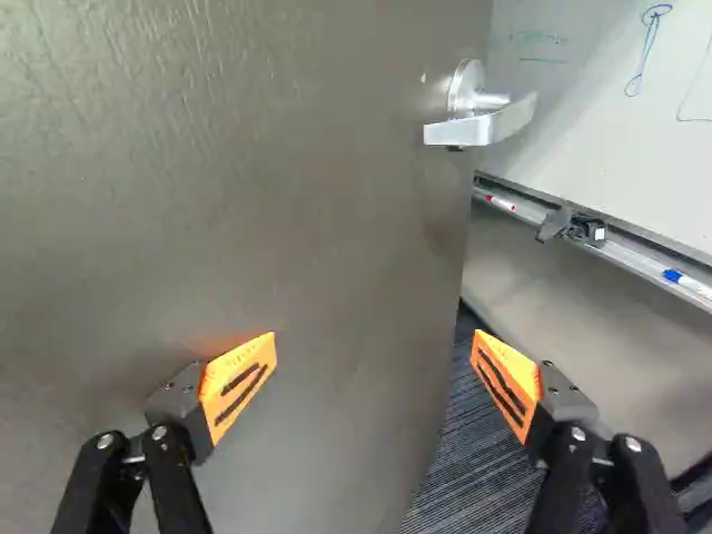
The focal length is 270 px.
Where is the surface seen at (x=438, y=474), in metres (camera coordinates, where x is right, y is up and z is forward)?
(0.234, -0.637, 0.844)

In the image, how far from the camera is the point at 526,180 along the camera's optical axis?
2.622 feet

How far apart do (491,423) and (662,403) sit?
47.9cm

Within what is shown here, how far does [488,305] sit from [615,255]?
29.28 inches

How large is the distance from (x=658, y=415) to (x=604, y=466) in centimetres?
100.1

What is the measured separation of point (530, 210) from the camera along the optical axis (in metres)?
0.774

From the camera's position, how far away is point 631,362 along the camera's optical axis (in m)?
0.754

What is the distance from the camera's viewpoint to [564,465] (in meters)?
0.091

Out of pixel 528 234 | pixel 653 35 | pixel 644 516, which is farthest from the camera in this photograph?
pixel 528 234

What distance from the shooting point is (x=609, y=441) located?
104mm

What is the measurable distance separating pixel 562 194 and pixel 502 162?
235 millimetres

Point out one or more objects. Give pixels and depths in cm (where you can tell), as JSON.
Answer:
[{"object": "silver lever handle", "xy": [480, 121]}, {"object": "whiteboard", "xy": [601, 124], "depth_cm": 57.3}, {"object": "marker tray", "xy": [634, 259], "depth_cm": 55.7}]

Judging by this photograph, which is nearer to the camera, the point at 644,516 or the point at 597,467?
the point at 644,516

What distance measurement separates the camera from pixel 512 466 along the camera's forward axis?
0.836 m

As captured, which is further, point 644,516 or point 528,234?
point 528,234

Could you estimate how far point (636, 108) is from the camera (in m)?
0.503

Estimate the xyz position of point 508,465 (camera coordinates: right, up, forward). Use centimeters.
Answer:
(46.0, -60.8, 84.0)

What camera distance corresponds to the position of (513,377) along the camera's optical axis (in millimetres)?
129
